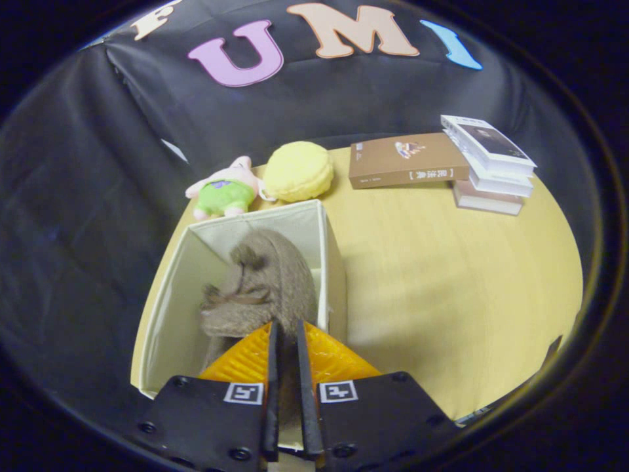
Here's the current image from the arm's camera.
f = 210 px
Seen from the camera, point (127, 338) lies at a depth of 378 millimeters.
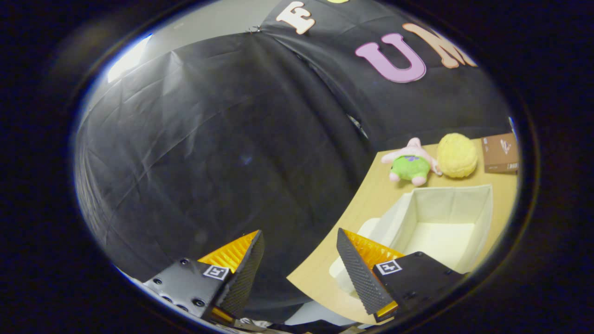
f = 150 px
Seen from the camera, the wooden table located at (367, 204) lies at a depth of 529 millimeters.
